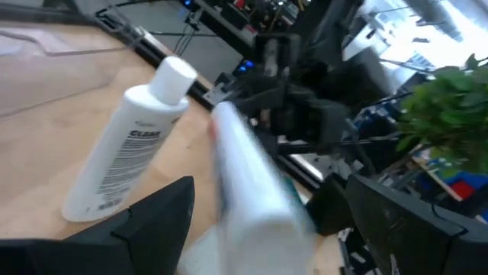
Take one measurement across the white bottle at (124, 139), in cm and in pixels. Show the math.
True span ≈ 4.3 cm
Edge pixels: (106, 127), (152, 158)
Span in pixels = √((152 − 106)² + (158 − 127)²) = 55 px
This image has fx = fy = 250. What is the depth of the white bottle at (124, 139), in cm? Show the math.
Distance from the camera = focal length × true span / span in pixels = 250 × 4.3 / 55 = 19.5 cm
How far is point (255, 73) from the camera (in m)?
0.279
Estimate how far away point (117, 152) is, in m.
0.200
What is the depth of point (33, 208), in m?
0.220
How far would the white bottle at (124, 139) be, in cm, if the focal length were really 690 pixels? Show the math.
Distance from the camera = focal length × true span / span in pixels = 690 × 4.3 / 55 = 53.9 cm
